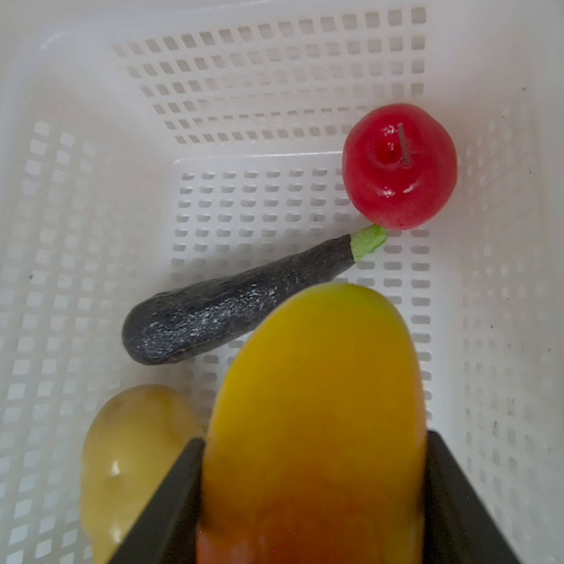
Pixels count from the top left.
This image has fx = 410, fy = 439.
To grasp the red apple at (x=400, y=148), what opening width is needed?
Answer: Somewhere near 5.9 cm.
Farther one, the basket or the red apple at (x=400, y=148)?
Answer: The basket, I'd say.
